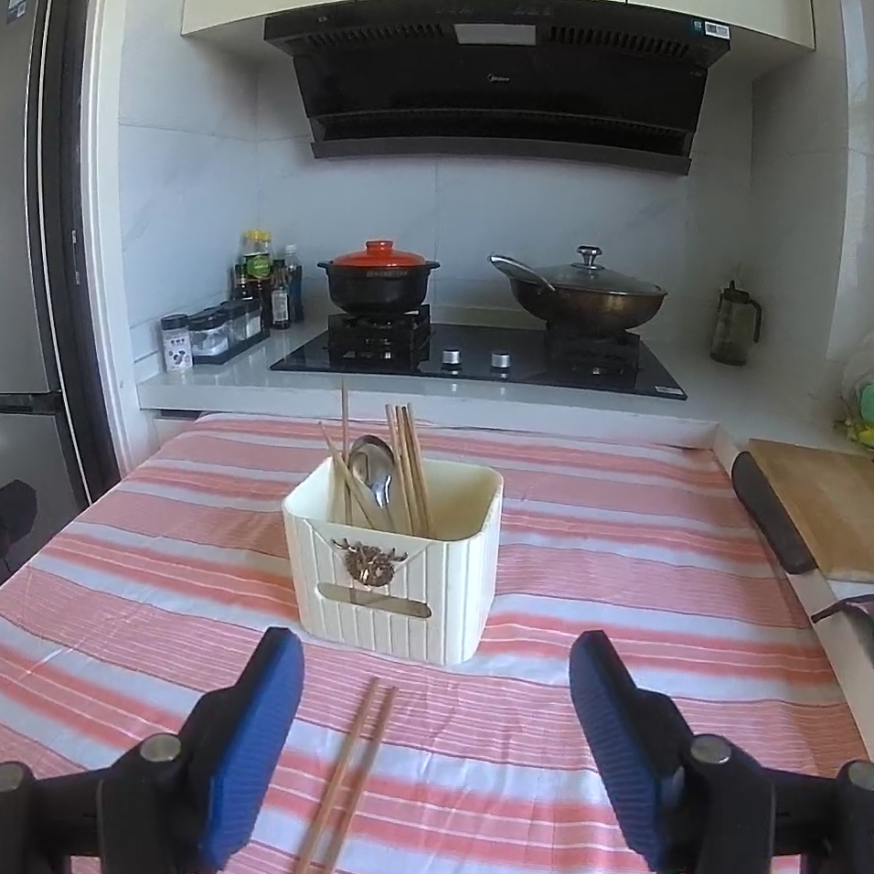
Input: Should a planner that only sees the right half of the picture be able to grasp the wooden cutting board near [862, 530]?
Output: yes
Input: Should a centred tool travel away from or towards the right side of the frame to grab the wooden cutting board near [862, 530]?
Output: towards
